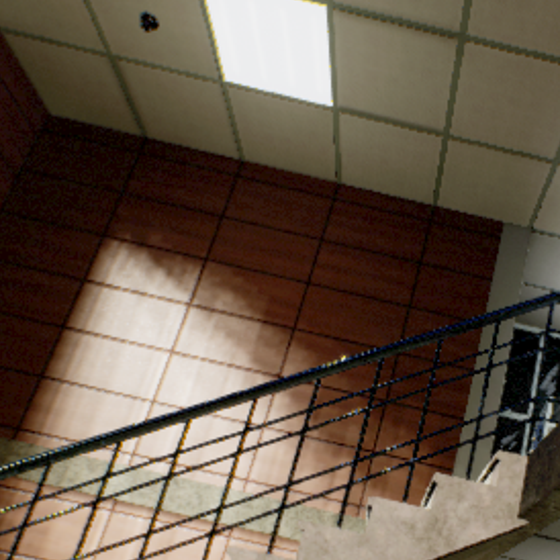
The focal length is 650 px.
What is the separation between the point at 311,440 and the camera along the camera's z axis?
5.74m

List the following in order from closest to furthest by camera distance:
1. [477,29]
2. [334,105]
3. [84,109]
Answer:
1. [477,29]
2. [334,105]
3. [84,109]

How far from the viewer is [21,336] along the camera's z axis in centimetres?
657

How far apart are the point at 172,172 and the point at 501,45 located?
3.56 meters

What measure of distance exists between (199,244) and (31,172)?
5.98 feet

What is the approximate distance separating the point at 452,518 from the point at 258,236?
4484 millimetres

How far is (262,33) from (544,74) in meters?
2.24

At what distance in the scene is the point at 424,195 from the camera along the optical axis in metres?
6.76

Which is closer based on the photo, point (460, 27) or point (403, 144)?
point (460, 27)

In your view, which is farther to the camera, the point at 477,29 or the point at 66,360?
the point at 66,360

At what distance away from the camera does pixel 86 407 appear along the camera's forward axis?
20.2 ft

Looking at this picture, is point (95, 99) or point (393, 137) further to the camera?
point (95, 99)

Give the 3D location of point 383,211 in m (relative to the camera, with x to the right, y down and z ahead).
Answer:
(1.08, -0.67, 6.88)

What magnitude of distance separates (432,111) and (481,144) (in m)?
0.53

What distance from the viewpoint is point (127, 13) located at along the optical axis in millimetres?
6229

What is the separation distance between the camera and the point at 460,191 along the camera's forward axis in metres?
6.51

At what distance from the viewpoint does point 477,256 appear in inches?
256

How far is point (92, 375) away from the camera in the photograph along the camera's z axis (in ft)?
20.7

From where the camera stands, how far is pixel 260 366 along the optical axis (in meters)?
6.16

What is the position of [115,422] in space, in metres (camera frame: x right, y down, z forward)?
(-1.39, 1.28, 6.05)

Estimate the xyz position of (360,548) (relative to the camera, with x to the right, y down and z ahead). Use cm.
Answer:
(34, 117, 272)

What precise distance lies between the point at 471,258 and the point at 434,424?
1803 millimetres

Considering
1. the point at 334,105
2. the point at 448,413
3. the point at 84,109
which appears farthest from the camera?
the point at 84,109
